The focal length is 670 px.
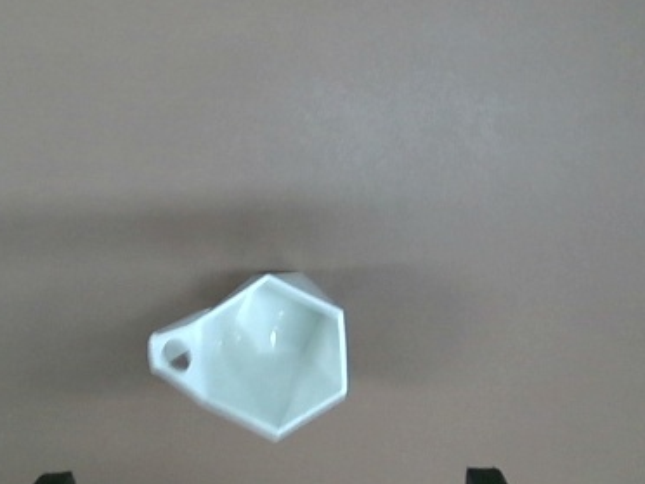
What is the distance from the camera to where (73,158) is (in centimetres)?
44.2

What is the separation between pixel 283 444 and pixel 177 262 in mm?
145

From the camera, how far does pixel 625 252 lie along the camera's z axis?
45.4 cm

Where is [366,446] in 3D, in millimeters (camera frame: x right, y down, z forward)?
(31, 142, 466)

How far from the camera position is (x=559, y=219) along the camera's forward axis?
0.451m

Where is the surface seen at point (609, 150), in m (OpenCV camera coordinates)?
(0.191, -0.061, 0.446)

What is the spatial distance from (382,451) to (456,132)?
22.4 centimetres

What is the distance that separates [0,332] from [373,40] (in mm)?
318

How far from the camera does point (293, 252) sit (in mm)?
450

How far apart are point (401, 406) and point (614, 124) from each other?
238 mm

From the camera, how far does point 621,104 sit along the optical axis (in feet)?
1.455

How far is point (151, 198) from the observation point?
445 millimetres

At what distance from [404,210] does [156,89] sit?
0.596ft

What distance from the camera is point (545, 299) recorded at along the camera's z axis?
0.457 meters

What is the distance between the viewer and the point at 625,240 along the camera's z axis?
45.3 centimetres

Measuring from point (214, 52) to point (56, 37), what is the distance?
10.3 centimetres

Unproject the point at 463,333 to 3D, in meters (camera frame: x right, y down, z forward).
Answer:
(0.096, 0.063, 0.458)

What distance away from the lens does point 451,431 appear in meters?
0.465
